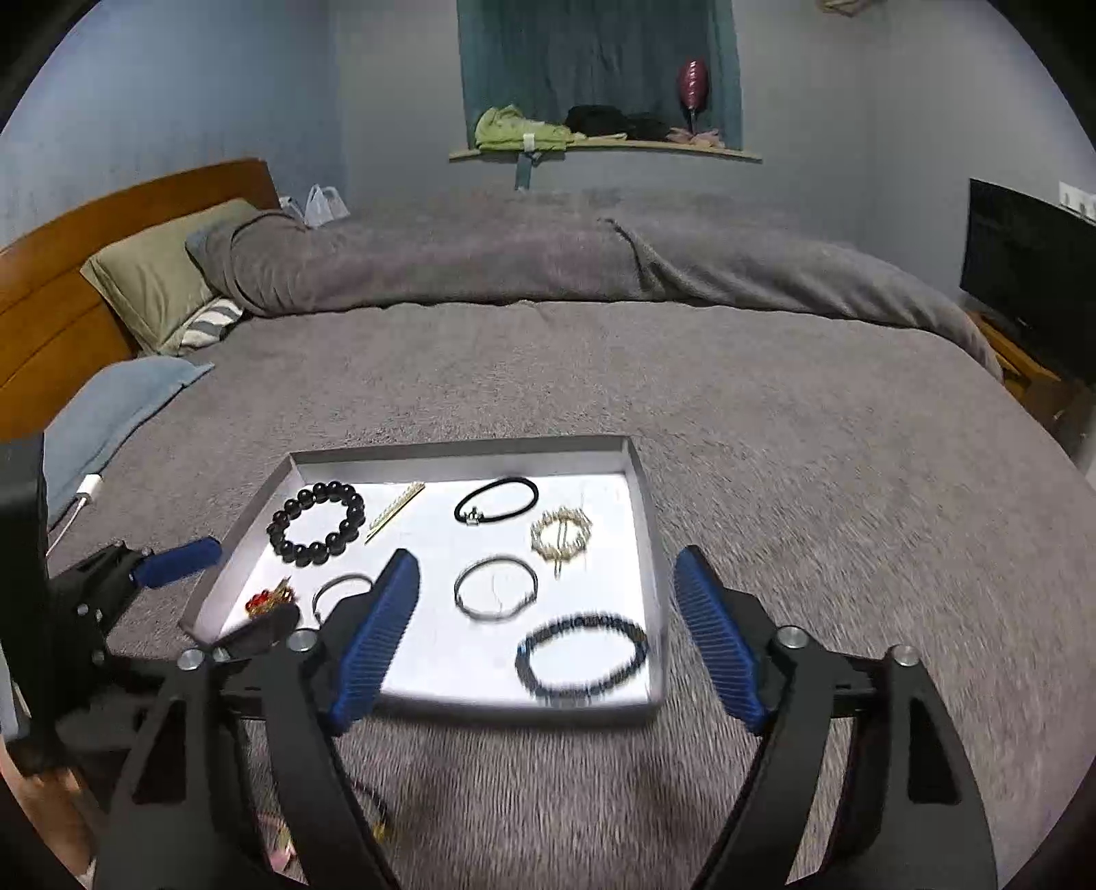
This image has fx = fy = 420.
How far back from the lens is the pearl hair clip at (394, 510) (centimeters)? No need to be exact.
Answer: about 31 centimeters
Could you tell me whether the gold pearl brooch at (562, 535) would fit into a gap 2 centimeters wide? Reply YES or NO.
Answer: NO
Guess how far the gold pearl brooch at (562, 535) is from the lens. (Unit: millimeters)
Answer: about 273 millimeters
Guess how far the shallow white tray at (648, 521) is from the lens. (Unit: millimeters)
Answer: about 245 millimeters
